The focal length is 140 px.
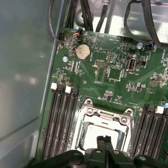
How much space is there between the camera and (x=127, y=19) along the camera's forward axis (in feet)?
0.66

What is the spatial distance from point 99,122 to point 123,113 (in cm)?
3.4

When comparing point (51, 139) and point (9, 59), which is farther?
point (51, 139)

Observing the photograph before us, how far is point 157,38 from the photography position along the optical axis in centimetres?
15.3

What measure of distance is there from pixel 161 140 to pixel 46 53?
18.6 cm

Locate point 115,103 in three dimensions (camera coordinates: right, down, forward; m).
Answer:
(0.043, 0.026, 0.193)

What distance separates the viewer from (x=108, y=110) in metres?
0.19

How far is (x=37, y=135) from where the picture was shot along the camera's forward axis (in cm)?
20.9

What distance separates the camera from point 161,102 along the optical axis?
0.18 metres

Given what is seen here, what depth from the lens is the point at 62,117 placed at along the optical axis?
0.20 m

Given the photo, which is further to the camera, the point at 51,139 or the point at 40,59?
the point at 51,139

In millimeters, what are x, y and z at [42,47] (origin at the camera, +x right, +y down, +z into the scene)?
(-50, -44, 166)

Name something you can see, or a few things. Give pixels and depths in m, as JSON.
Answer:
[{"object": "cpu cover", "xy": [105, 116], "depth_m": 0.189}]

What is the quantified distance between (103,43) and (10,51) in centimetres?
12.2

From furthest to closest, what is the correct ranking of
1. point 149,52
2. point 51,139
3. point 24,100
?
point 51,139
point 149,52
point 24,100

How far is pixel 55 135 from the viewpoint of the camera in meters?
0.20

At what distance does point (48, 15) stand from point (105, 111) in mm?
141

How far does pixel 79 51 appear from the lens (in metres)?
0.19
